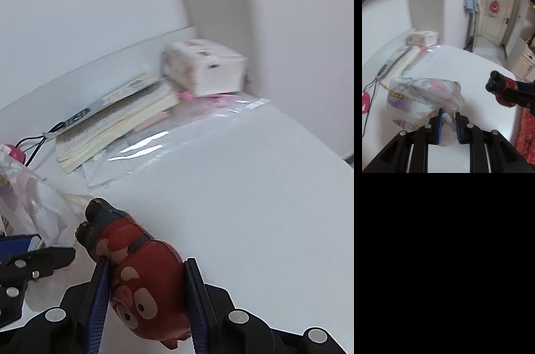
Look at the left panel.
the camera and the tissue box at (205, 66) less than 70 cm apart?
yes
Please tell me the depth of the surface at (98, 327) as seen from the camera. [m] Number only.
0.080
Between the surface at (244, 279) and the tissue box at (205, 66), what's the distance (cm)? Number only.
28.9
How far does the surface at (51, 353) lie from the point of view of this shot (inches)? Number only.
2.2
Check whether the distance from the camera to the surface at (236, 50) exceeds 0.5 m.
no
